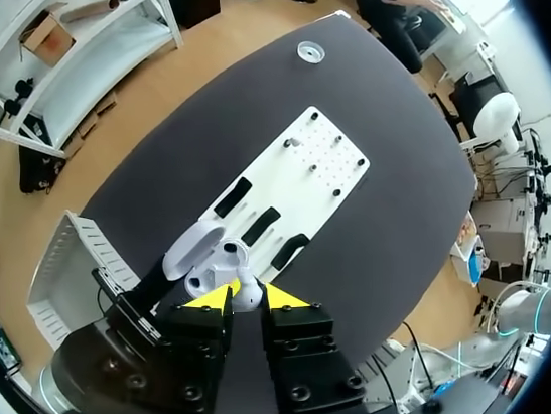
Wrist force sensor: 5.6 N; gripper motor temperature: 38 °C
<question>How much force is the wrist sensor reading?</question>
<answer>The wrist force sensor reads 5.6 N.</answer>
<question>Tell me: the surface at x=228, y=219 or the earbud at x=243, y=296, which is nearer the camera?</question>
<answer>It looks like the earbud at x=243, y=296 is nearer.</answer>
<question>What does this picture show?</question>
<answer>It shows a wide-angle view from a robot gripper working with a white earbud and its open case over a dark table in a cluttered room.</answer>
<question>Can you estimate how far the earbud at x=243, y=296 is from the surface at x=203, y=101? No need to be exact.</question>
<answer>My estimate is 362 mm.</answer>
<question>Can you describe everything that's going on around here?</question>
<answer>A black gripper with yellow fingertips is at a dark grey table, holding a small white earbud next to an open white case. A white board with black pieces and small dark pegs lies on the table, with a clear round object farther back. Around the table are white shelves, a light-coloured bin, office clutter and part of a person.</answer>
